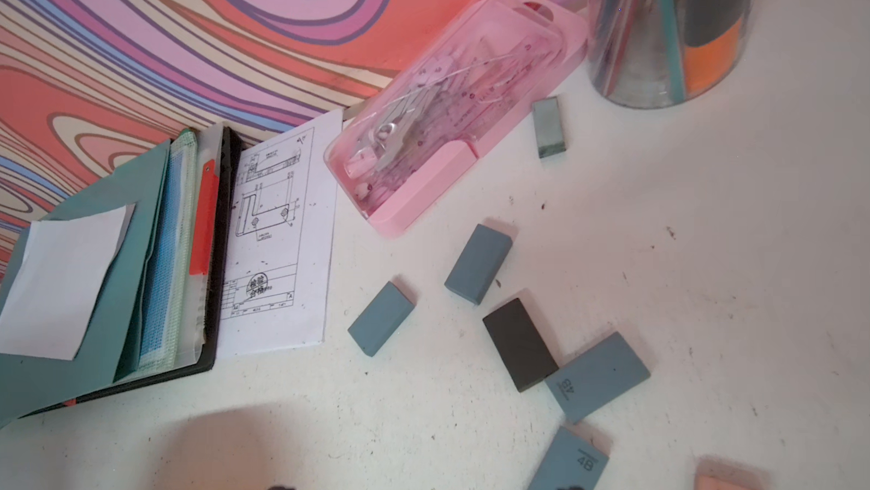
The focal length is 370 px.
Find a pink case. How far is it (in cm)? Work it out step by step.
Position in the image: (505, 52)
Edges: (351, 199), (555, 5)
Apparent size = sqrt((555 - 351)^2 + (199 - 5)^2) = 282 px
Actual size: about 20.3 cm
Depth = focal length * actual size / apparent size = 370 * 20.3 / 282 = 26.6 cm
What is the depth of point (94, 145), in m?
0.392
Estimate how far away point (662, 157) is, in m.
0.224
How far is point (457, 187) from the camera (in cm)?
27.5
